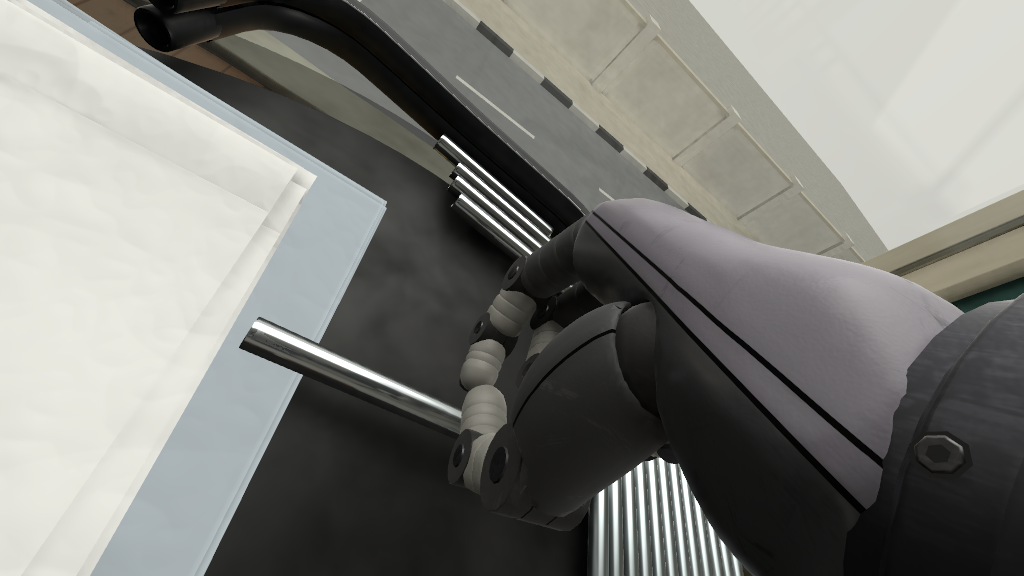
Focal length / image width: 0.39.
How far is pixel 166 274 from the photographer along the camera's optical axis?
0.479 ft

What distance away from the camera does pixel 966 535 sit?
0.107 feet

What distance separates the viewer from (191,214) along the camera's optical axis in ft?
0.521

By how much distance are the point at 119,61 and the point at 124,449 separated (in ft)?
0.503

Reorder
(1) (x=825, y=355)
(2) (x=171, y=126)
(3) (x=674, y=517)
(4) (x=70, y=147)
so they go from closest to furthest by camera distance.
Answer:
(1) (x=825, y=355) → (4) (x=70, y=147) → (2) (x=171, y=126) → (3) (x=674, y=517)

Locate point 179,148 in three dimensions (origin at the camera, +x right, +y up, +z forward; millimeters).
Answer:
(-128, 54, 164)

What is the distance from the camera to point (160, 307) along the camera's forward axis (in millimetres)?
141

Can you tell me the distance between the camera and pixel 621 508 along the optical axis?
22.0cm

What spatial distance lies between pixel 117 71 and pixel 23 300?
3.70 inches

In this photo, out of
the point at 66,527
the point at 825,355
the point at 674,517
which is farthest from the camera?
the point at 674,517

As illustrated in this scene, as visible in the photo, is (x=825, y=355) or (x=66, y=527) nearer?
(x=825, y=355)

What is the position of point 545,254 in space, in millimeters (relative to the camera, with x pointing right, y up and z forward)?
(11, 11, 145)

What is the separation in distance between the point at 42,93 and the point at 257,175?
0.214ft

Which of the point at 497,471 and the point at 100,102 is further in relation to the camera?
the point at 100,102

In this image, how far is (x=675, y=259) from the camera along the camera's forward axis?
3.07 inches

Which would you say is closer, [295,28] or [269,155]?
[269,155]

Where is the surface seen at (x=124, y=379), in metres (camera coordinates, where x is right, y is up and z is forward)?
(-0.116, -0.027, 0.127)

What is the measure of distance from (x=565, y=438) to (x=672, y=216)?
55mm

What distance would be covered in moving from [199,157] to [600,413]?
0.182m

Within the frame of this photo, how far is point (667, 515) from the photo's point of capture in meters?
0.240

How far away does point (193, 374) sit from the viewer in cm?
13.9

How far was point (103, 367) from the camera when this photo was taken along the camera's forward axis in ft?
0.410

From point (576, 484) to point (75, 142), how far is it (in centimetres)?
19.4
